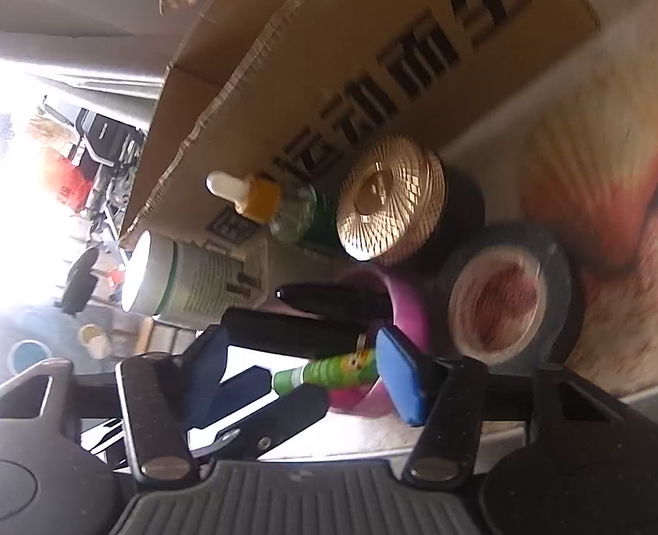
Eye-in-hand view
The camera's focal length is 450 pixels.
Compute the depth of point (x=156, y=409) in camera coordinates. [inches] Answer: 2.9 inches.
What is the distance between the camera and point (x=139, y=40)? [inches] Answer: 49.8 inches.
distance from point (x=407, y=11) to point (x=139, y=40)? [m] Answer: 1.426 meters.
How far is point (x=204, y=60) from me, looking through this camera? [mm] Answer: 416 millimeters.
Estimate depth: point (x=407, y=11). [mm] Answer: 165 millimeters.
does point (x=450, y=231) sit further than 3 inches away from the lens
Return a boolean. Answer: True
